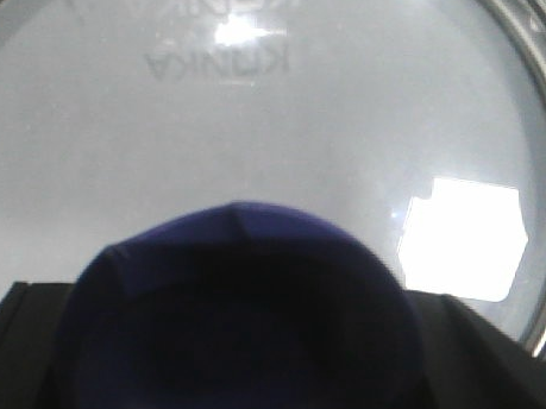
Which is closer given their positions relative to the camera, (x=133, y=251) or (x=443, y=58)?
(x=133, y=251)

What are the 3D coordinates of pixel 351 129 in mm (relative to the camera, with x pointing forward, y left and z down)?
(150, -20, -19)

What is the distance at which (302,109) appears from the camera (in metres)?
0.148

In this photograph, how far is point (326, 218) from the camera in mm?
157

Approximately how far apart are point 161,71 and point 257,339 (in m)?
0.079

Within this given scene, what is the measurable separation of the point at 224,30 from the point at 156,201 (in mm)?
48

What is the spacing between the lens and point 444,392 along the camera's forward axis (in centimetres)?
8.4

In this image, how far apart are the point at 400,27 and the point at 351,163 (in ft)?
0.115

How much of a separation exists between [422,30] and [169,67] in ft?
0.204

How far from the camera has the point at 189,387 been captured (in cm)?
8.7

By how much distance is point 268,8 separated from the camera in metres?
0.140

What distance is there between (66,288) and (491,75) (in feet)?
0.363

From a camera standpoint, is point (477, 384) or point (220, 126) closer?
point (477, 384)

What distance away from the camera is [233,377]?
0.088 meters

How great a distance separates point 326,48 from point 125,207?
6.6 cm

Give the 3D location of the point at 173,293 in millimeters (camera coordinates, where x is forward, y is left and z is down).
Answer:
(87, 15, 13)

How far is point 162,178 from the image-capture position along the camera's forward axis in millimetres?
152

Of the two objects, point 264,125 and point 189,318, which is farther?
point 264,125

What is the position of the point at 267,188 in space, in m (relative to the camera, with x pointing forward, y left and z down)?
(0.154, 0.002, -0.004)

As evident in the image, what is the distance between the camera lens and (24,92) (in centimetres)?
14.4

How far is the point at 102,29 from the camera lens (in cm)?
14.0
